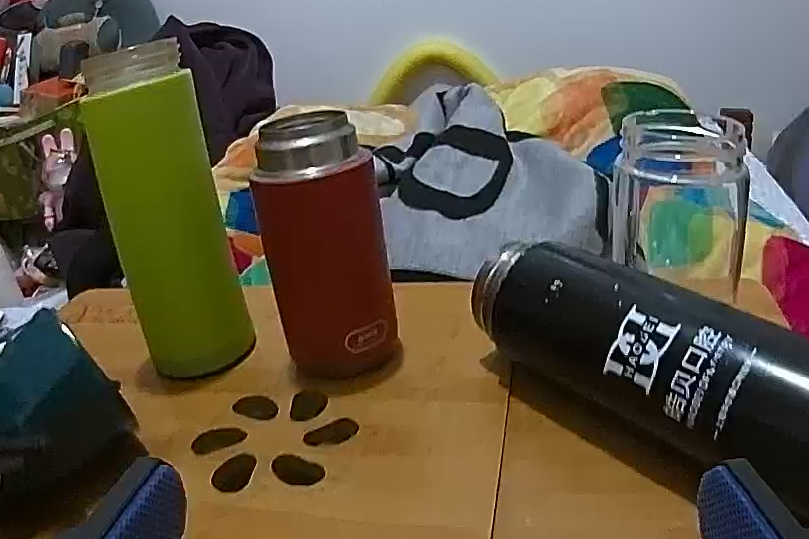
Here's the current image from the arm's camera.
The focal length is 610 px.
Splitting the image with a vertical line between the red flask and the green bottle seen at x=139, y=113, is the red flask in the right or left part?
Right.
To swap the green bottle seen at x=139, y=113 and the red flask, which way should someone at the camera slide the red flask, right or left?
Left.
